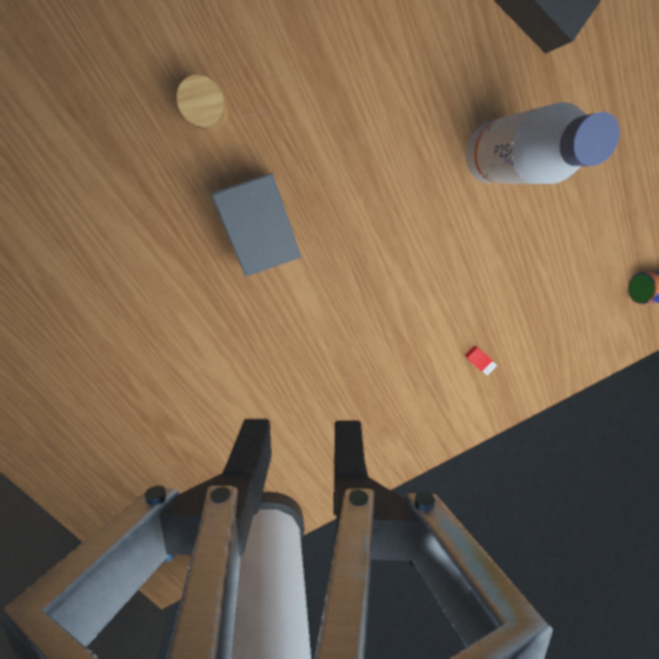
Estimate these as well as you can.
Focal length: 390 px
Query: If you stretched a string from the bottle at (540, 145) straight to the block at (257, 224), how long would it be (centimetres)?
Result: 20.3 cm.
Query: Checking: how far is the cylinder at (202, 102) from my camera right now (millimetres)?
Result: 277 mm.
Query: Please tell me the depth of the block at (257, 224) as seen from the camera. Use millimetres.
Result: 296 mm.
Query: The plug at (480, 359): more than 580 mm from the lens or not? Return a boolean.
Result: False
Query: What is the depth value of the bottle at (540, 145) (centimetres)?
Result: 26.1 cm.
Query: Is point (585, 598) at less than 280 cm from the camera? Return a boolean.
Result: True
